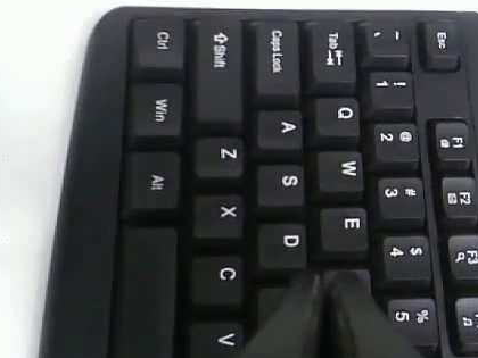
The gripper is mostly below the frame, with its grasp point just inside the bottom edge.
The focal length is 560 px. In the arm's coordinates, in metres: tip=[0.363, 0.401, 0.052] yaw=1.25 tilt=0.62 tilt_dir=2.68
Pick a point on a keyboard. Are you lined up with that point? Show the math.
Keyboard: at (253, 148)
Going straight down, the gripper lands at: (300, 339)
Gap right in the picture ≈ -0.017 m
Gap up in the picture ≈ 0.059 m
Picture right, in the arm's axes = (cos(yaw), sin(yaw)) = (cos(1.25), sin(1.25)) = (0.315, 0.949)
Picture up, in the arm's axes = (-sin(yaw), cos(yaw)) = (-0.949, 0.315)
Move = gap right × picture right + gap up × picture up = -0.017 × (0.315, 0.949) + 0.059 × (-0.949, 0.315) = (-0.061, 0.002) m
New position = tip + move = (0.363, 0.401) + (-0.061, 0.002) = (0.302, 0.403) m
Length of the move = √((-0.061)² + 0.002²) = 0.061 m
Lined up (within 0.02 m)? 0.061 ≥ 0.02, so no
